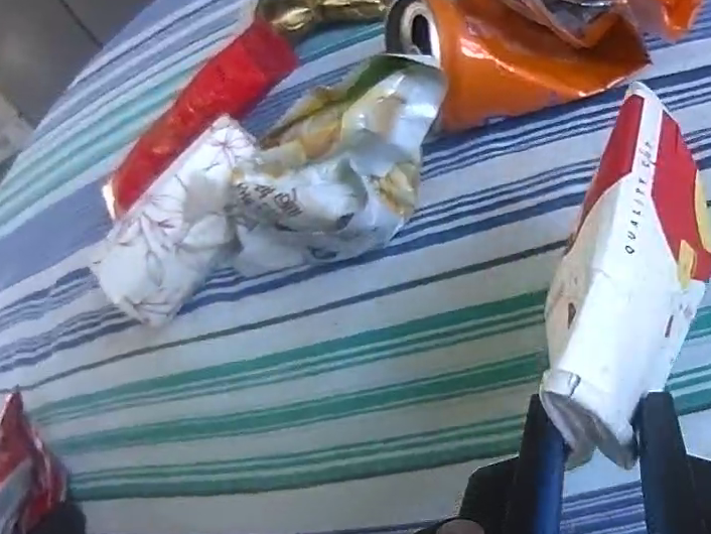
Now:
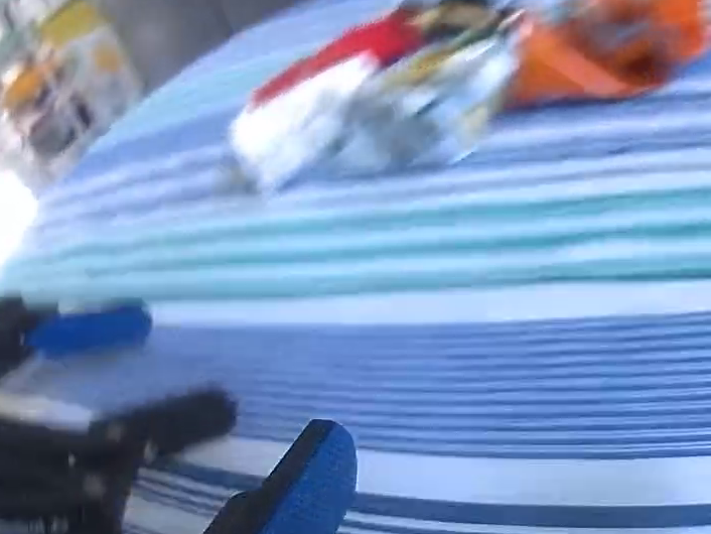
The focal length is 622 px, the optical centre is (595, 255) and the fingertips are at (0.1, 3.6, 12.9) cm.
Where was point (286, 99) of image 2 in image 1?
[149, 212]
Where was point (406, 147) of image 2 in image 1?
[323, 243]
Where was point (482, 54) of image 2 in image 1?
[395, 93]
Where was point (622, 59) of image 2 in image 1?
[584, 45]
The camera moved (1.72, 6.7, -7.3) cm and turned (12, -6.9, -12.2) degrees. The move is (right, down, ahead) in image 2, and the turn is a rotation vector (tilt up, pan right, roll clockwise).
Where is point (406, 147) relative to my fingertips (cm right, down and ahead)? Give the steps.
Same point in image 1: (323, 243)
Lens distortion: significant, but it mostly cancels in the depth
Corrected for the turn = (323, 243) rotated by (-12, 6.9, 12.2) degrees = (401, 323)
Shift in y = 323 - 147 = 176 px
Pixels from centre = 323 - 255 = 68 px
Depth = (focal length · move down - pixels from centre · move ahead) / shift = (622 · 6.7 - 68 · (-7.3)) / 176 = (4167.4 - (-496.4)) / 176 = 4663.8 / 176 = 26.5 cm
Right of the camera ≈ -8.4 cm
Down from the camera ≈ -4.8 cm
Offset = (right, down, depth) - fingertips = (-8.4, -4.8, 26.5) - (0.1, 3.6, 12.9) = (-8.5, -8.4, 13.6) cm
Between the fingers? no
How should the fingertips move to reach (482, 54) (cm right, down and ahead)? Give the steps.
Same point in image 1: (395, 93)
Lens distortion: significant, but it mostly cancels in the depth
Corrected for the turn = (395, 93) rotated by (-12, 6.9, 12.2) degrees = (503, 200)
Shift in y = 200 - 54 = 146 px
Pixels from centre = 200 - 255 = -55 px
Depth = (focal length · move down - pixels from centre · move ahead) / shift = (622 · 6.7 - (-55) · (-7.3)) / 146 = (4167.4 - 401.5) / 146 = 3765.9 / 146 = 25.8 cm
Right of the camera ≈ -4.9 cm
Down from the camera ≈ -8.7 cm
Offset = (right, down, depth) - fingertips = (-4.9, -8.7, 25.8) - (0.1, 3.6, 12.9) = (-5.0, -12.3, 12.9) cm
Between the fingers? no
